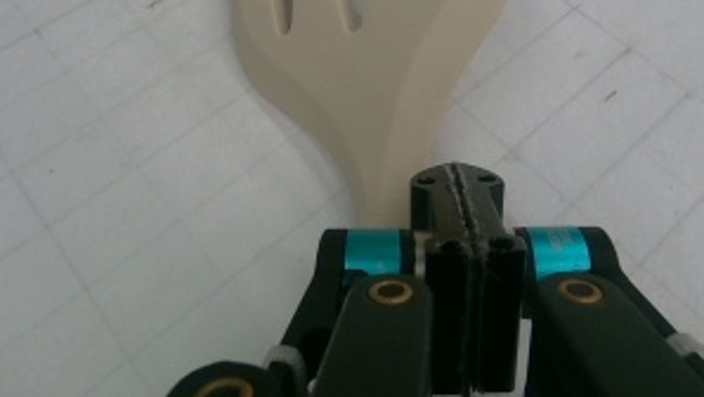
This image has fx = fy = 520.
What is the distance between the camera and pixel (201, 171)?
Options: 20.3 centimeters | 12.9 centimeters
12.9 centimeters
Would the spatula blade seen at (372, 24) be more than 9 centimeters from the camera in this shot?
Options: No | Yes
Yes
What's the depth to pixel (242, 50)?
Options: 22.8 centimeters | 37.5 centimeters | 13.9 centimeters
13.9 centimeters
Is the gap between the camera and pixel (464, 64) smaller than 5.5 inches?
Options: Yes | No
Yes
